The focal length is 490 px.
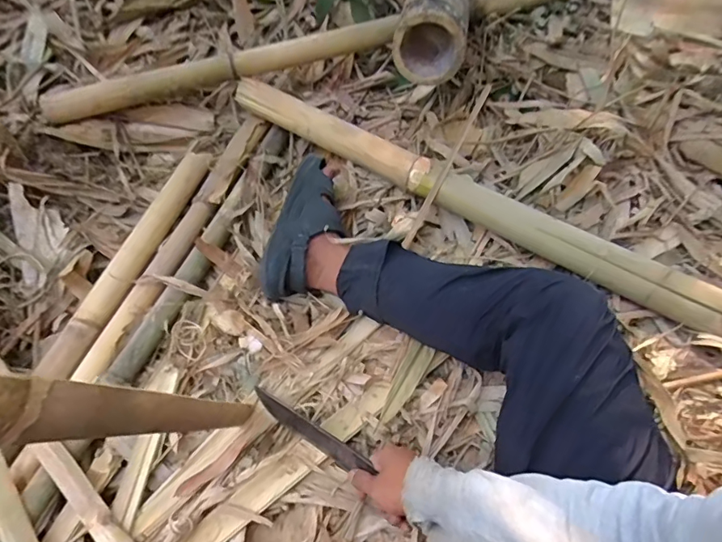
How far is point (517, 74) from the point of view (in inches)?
39.77

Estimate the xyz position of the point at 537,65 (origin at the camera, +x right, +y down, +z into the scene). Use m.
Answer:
(0.367, -0.427, 1.005)

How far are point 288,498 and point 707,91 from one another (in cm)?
96.9

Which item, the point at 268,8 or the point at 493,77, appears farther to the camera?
the point at 268,8

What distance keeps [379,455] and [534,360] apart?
8.60 inches

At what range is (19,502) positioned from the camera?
0.65 m

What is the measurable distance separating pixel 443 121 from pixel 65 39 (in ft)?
2.64

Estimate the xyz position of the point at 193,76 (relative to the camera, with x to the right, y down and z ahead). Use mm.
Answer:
(-327, -380, 969)

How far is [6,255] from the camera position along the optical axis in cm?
86.2

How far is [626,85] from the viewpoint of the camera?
34.24 inches

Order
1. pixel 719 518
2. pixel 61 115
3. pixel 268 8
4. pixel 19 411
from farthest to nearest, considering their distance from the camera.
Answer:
1. pixel 268 8
2. pixel 61 115
3. pixel 719 518
4. pixel 19 411

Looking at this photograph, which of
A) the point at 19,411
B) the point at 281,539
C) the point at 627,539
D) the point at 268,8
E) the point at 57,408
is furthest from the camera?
the point at 268,8

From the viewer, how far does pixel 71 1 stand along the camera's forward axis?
3.582 ft

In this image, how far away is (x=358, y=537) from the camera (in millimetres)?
624

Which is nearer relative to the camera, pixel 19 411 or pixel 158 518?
pixel 19 411

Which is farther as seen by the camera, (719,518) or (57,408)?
(719,518)

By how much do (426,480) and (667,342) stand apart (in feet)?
1.35

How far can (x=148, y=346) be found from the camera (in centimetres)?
76.8

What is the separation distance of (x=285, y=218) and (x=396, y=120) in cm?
36.7

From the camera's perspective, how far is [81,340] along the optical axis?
0.78 metres

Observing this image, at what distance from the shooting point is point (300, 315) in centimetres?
79.0

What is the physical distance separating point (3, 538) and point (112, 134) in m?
0.71

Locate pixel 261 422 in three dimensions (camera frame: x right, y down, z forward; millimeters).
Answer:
(-146, 223, 727)
